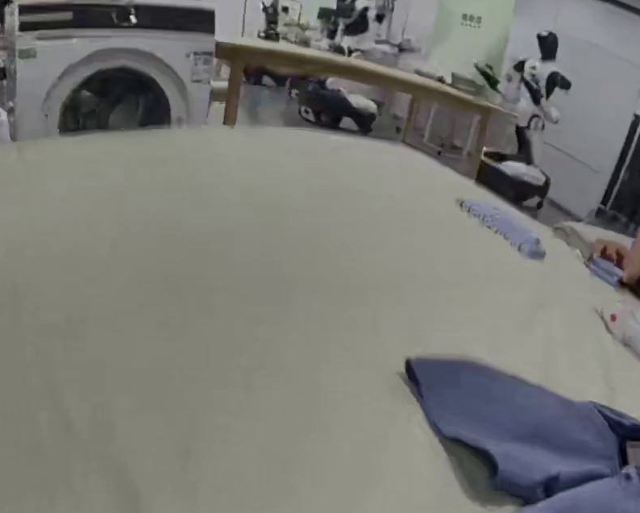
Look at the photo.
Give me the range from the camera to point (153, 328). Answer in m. 0.314 metres
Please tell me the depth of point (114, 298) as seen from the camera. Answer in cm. 33.6 centimetres
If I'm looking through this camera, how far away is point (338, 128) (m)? 4.475 metres
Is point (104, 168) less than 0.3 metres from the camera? no
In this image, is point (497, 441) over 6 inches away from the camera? yes
